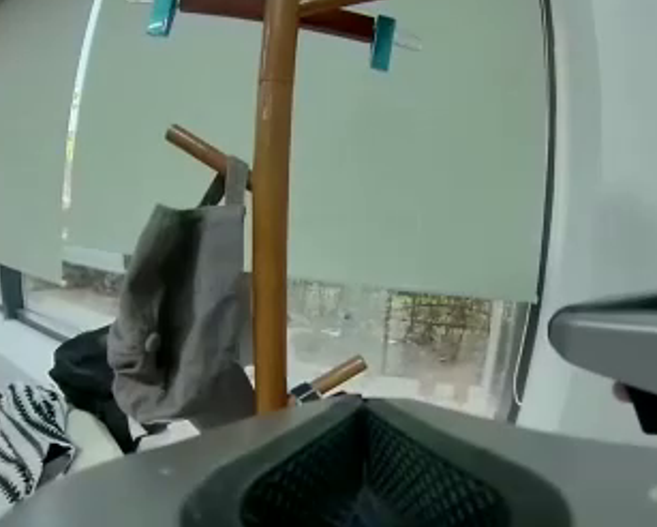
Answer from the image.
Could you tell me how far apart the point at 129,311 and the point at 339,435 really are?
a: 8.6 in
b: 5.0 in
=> a
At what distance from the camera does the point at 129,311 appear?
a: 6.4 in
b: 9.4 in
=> b
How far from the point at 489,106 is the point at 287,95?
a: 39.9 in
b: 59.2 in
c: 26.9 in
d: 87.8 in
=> c
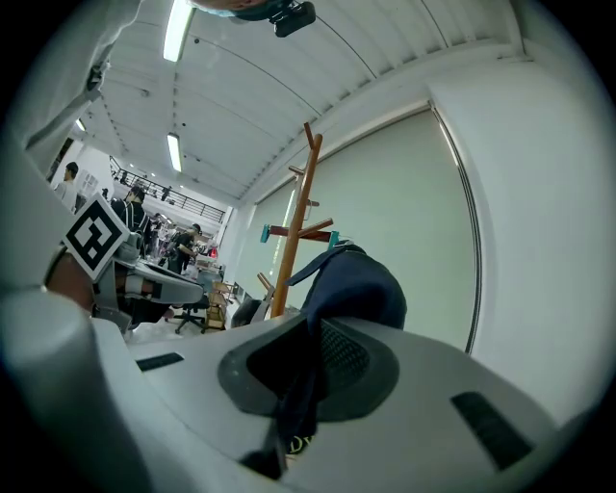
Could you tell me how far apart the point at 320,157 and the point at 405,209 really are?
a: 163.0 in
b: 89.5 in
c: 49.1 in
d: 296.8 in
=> c
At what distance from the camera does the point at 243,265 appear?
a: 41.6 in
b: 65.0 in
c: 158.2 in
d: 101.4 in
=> d
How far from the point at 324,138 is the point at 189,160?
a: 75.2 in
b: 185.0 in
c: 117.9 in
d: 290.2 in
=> c
